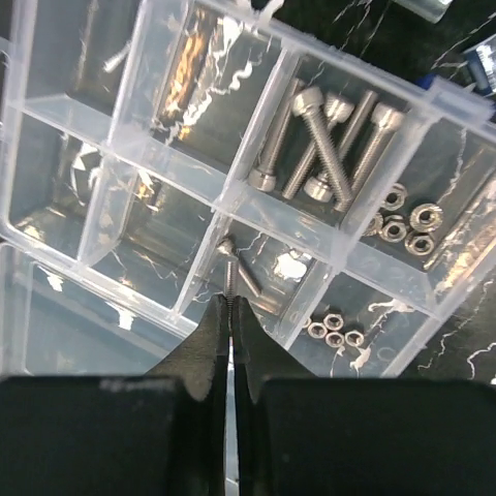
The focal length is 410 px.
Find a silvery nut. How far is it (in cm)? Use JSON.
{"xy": [425, 216], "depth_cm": 17.9}
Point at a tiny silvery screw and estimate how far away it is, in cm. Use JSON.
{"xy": [262, 178], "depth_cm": 17.8}
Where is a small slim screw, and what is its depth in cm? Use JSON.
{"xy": [308, 102], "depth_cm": 15.6}
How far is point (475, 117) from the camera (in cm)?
12.8
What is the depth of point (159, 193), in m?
0.209
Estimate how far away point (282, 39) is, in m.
0.130
